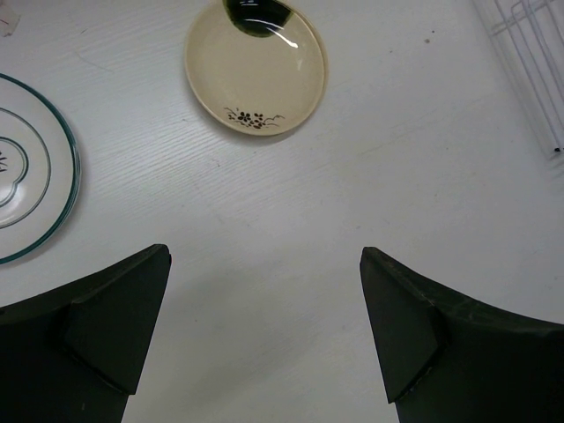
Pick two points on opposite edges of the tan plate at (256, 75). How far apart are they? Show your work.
Real span ≈ 15.7 cm
Opposite edges: (184, 68), (327, 68)
Span in the image = 327 - 184 = 143 px
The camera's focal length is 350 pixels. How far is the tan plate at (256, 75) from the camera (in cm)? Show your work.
Distance = focal length · real span / span in the image = 350 · 15.7 / 143 = 38.4 cm
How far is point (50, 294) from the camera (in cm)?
9.1
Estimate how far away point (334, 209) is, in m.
0.408
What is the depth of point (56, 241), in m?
0.340
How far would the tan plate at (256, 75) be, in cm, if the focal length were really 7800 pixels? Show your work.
Distance = focal length · real span / span in the image = 7800 · 15.7 / 143 = 856.4 cm
